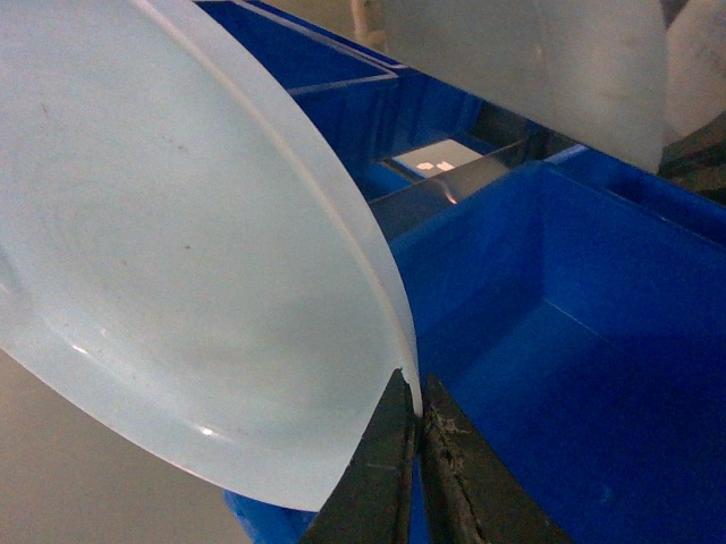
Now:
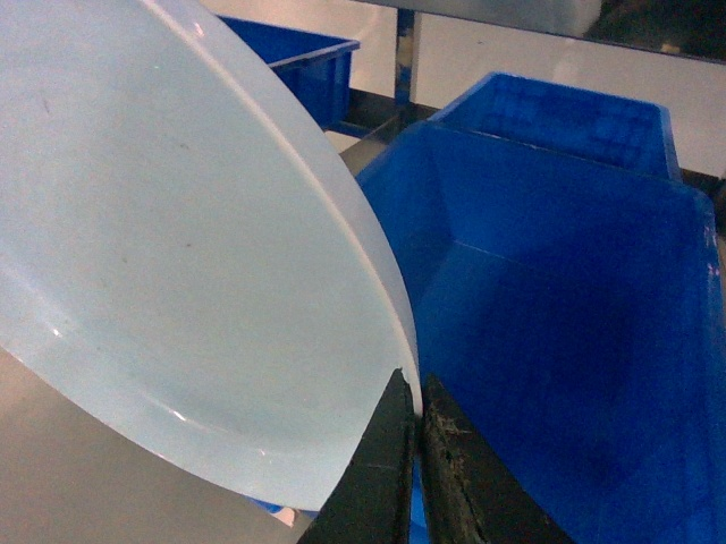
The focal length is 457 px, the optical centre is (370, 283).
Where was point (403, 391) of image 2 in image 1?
on the gripper
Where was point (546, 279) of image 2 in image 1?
[641, 372]
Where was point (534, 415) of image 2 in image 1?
[574, 535]
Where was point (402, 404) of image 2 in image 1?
on the gripper
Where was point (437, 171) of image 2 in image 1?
[543, 219]
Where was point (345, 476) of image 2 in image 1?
on the gripper
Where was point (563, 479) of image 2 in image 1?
out of view
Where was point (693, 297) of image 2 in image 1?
out of view
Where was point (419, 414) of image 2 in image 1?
on the gripper
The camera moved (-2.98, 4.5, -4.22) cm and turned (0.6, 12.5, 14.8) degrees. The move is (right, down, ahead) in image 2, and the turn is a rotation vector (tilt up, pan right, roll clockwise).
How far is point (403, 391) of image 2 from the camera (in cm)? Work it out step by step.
Same point in image 1: it moves with the camera, so can't triangulate
Depth by eye ≈ 8.8 cm
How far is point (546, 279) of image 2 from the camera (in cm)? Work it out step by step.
Same point in image 1: (641, 372)
Lens distortion: small
Corrected for the turn = (641, 372) rotated by (-0.6, -12.5, -14.8) degrees = (534, 315)
Shift in y = 315 - 279 = 36 px
Pixels from centre = 315 - 283 = 32 px
Depth = (focal length · move down - pixels from centre · move ahead) / shift = (457 · 4.5 - 32 · (-4.22)) / 36 = (2056.5 - (-135.04)) / 36 = 2191.54 / 36 = 60.9 cm
